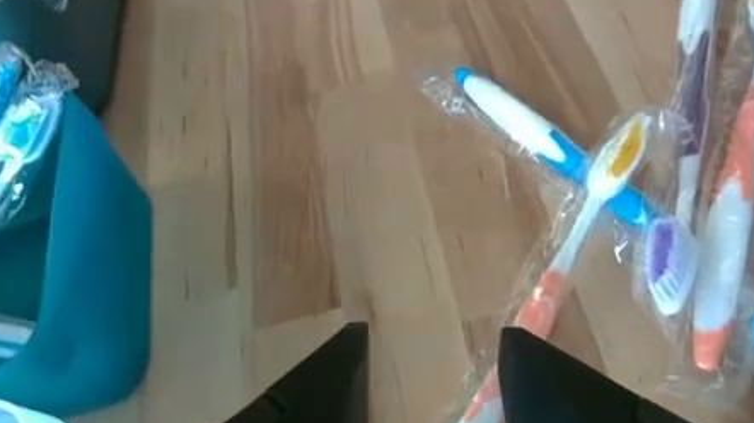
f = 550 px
In the picture, would the teal bin located at x=62, y=275 be moved right or left to get to the toothbrush located at x=729, y=225? Right.
Would the gripper's fingertips be short of the toothbrush located at x=729, y=225 after a 20 centimetres push forward? Reply YES or NO. NO.
Does the gripper overshoot the teal bin located at x=62, y=275 with its fingertips when it advances 4 centimetres in its pointing direction? Reply YES or NO. NO.
